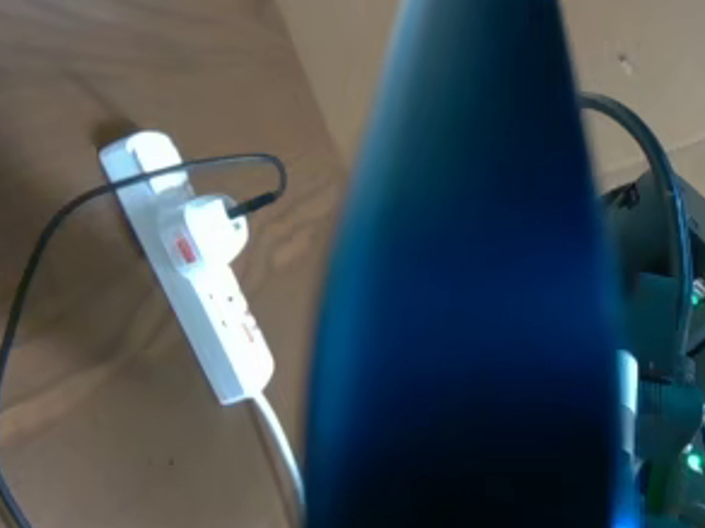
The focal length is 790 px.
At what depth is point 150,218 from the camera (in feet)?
1.875

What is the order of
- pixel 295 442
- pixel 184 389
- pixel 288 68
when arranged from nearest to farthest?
pixel 184 389 → pixel 295 442 → pixel 288 68

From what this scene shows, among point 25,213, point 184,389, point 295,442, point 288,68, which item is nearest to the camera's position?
point 25,213

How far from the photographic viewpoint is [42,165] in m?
0.523

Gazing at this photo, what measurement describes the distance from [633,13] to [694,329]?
669mm

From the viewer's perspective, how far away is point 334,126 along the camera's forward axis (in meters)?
0.979

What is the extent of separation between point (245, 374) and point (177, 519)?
0.373 ft

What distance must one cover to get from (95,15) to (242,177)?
0.187 m

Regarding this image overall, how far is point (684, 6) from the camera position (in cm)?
79.2

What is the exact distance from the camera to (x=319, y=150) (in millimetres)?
933

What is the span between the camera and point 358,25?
933 millimetres

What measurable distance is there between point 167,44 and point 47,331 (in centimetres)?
31.4

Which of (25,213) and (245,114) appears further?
(245,114)

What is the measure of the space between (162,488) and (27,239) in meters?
0.172

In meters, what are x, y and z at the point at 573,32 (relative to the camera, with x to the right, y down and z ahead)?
(0.246, -0.259, 0.843)

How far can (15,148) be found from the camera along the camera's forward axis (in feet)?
1.662

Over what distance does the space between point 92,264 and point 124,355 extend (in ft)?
0.202

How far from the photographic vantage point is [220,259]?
0.568 m

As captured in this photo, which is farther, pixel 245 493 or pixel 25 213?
pixel 245 493

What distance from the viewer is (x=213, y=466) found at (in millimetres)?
575

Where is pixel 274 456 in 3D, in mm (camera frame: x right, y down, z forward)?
(-59, 153, 647)

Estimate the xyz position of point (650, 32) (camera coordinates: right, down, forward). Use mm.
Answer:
(325, -254, 812)
